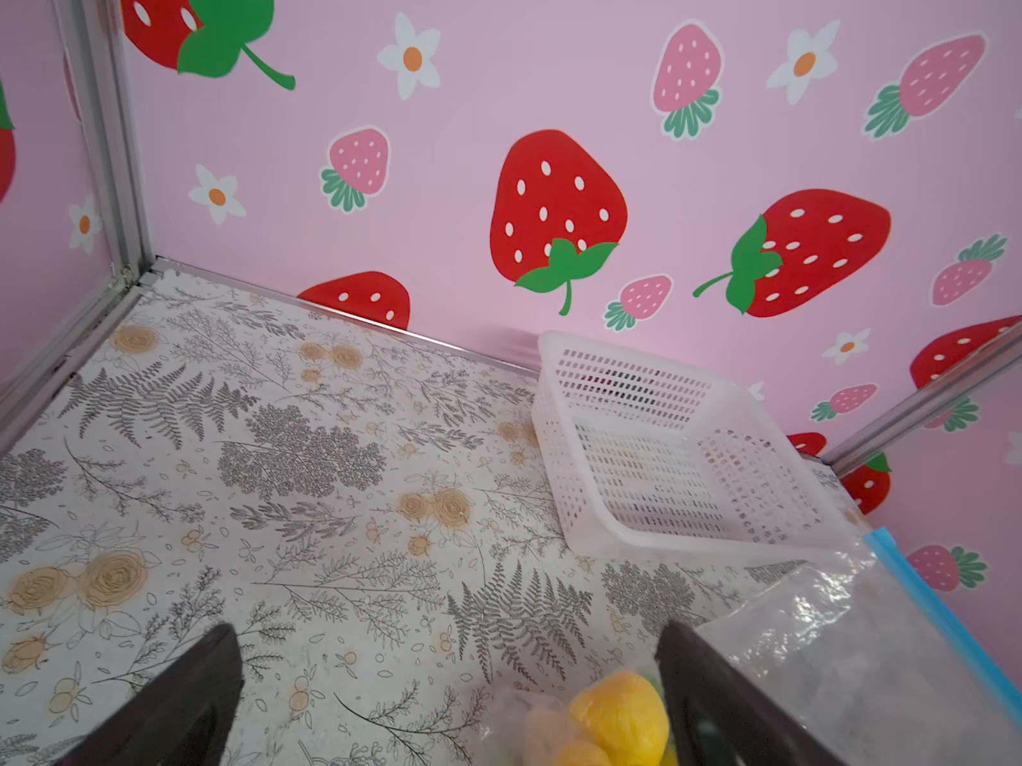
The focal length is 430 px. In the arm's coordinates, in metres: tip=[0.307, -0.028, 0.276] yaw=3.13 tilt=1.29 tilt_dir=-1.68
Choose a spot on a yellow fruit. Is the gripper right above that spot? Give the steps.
Yellow fruit: at (618, 711)
Going straight down, the gripper lands: below the image
Error right in the image ≈ 0.154 m
Error up in the image ≈ 0.031 m
Image right, in the arm's axes = (cos(yaw), sin(yaw)) = (cos(3.13), sin(3.13)) = (-1.000, 0.012)
Image up, in the arm's axes = (-sin(yaw), cos(yaw)) = (-0.012, -1.000)
Move = error right × image right + error up × image up = 0.154 × (-1.000, 0.012) + 0.031 × (-0.012, -1.000) = (-0.154, -0.029) m
Goal = tip + move = (0.307, -0.028) + (-0.154, -0.029) = (0.153, -0.057) m
Distance to move = √((-0.154)² + (-0.029)²) = 0.157 m
Lined up (within 0.02 m)? 0.157 ≥ 0.02, so no
